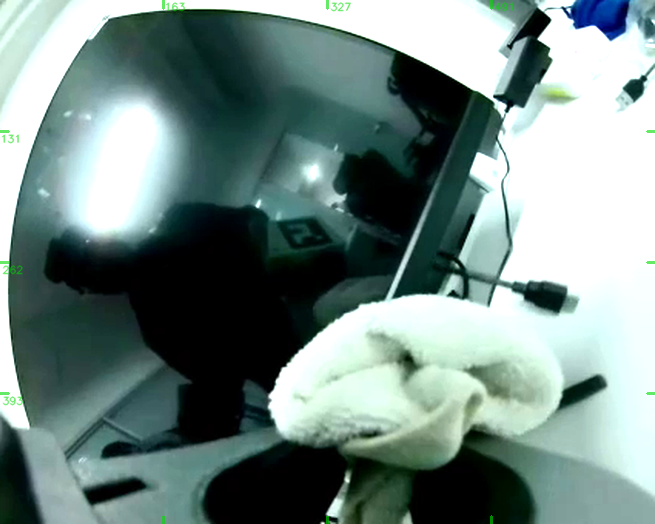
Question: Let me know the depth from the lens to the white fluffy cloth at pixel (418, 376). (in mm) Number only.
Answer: 59

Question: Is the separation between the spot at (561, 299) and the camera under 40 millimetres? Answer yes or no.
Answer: No

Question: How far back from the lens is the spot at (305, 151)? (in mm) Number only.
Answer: 135

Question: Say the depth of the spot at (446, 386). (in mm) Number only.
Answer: 52

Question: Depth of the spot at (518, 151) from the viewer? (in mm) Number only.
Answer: 233

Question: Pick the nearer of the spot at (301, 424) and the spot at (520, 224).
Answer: spot at (301, 424)

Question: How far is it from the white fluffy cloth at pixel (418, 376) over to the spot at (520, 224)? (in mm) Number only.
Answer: 223

